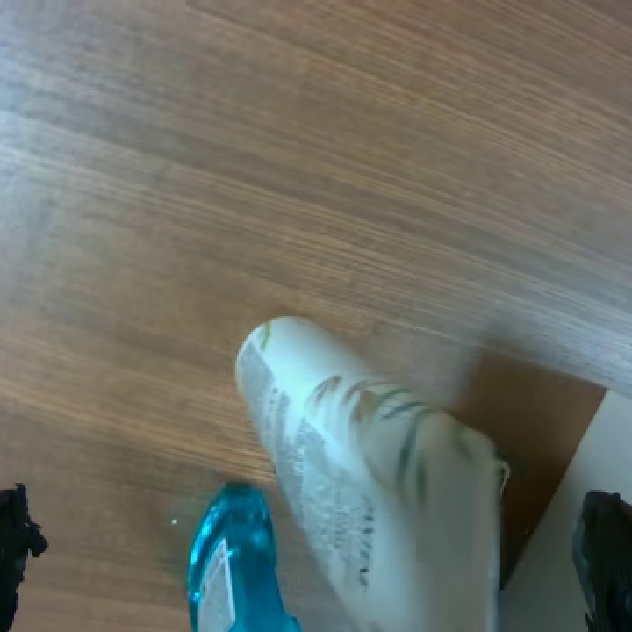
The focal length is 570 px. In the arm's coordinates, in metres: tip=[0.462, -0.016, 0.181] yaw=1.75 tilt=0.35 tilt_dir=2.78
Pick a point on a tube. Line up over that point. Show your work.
Tube: at (355, 474)
Where the gripper would land: (231, 323)
Error right in the picture ≈ 0.016 m
Error up in the picture ≈ -0.003 m
Picture right, in the arm's axes = (cos(yaw), sin(yaw)) = (cos(1.75), sin(1.75)) = (-0.178, 0.984)
Picture up, in the arm's axes = (-sin(yaw), cos(yaw)) = (-0.984, -0.178)
Move = error right × picture right + error up × picture up = 0.016 × (-0.178, 0.984) + (-0.003) × (-0.984, -0.178) = (0.000, 0.016) m
Goal = tip + move = (0.462, -0.016) + (0.000, 0.016) = (0.462, 0.000) m
Length of the move = √(0.000² + 0.016²) = 0.016 m
Lined up before the move (within 0.02 m)? 0.016 < 0.02, so yes
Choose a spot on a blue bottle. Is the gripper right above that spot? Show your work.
Blue bottle: at (234, 562)
Where the gripper would land: (231, 323)
Error right in the picture ≈ -0.003 m
Error up in the picture ≈ -0.093 m
Picture right, in the arm's axes = (cos(yaw), sin(yaw)) = (cos(1.75), sin(1.75)) = (-0.178, 0.984)
Picture up, in the arm's axes = (-sin(yaw), cos(yaw)) = (-0.984, -0.178)
Move = error right × picture right + error up × picture up = -0.003 × (-0.178, 0.984) + (-0.093) × (-0.984, -0.178) = (0.092, 0.014) m
Goal = tip + move = (0.462, -0.016) + (0.092, 0.014) = (0.554, -0.002) m
Length of the move = √(0.092² + 0.014²) = 0.093 m
Lined up (within 0.02 m)? 0.093 ≥ 0.02, so no
